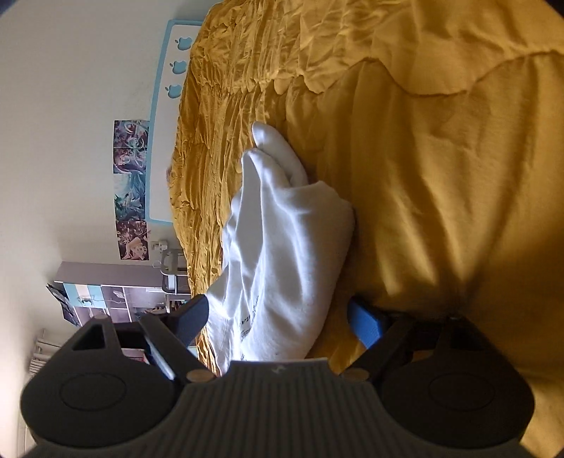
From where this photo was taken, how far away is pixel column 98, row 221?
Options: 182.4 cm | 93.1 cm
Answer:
182.4 cm
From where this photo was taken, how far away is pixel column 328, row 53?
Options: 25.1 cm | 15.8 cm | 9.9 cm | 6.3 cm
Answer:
15.8 cm
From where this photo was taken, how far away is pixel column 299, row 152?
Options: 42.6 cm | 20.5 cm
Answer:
20.5 cm
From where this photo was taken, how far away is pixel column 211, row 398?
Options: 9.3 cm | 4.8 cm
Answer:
4.8 cm
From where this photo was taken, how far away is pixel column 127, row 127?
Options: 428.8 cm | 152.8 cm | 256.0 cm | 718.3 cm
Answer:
152.8 cm
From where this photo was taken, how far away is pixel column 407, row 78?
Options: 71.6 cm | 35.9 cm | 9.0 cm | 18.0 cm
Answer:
9.0 cm
